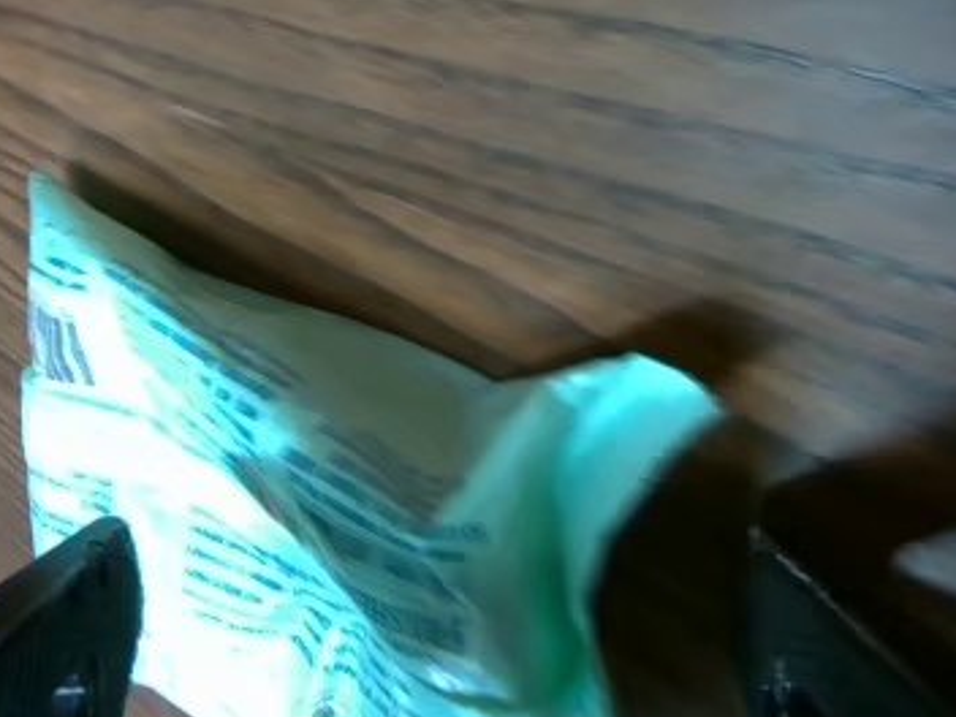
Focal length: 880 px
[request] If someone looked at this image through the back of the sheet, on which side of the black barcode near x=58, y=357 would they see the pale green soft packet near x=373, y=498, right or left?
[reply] left
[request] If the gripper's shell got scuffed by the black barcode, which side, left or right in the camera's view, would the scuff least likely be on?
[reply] right
